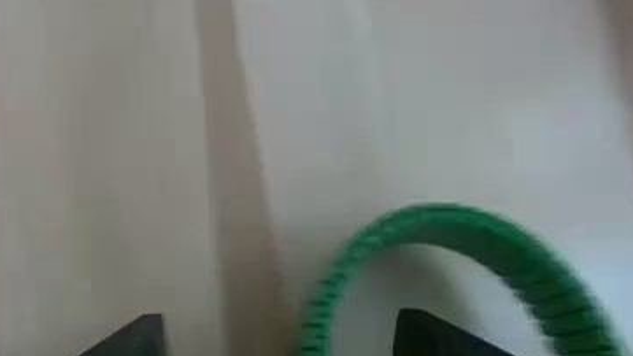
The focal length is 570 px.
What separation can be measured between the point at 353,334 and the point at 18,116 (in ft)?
0.274

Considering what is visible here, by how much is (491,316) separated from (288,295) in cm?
5.1

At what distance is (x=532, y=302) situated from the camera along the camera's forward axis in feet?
0.412

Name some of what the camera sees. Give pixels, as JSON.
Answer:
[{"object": "green ribbed ring", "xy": [442, 220]}]

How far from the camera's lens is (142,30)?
124 millimetres

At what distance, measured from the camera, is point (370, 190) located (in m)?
0.135

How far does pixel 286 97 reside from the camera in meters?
0.133

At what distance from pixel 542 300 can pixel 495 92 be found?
5.9 cm

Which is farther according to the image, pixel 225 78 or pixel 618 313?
pixel 618 313

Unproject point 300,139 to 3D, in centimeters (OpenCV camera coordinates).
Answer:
(-0.4, -0.9, 13.2)

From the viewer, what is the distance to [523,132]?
0.517ft

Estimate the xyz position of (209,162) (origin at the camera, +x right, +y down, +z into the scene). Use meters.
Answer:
(-0.023, -0.003, 0.122)

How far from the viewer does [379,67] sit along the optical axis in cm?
14.6

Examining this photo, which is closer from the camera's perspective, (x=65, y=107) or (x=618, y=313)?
(x=65, y=107)

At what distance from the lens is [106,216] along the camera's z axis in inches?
4.32

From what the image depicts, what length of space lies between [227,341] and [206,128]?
0.046 metres

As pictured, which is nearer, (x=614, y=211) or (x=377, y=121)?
(x=377, y=121)

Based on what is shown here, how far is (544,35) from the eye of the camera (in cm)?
17.0
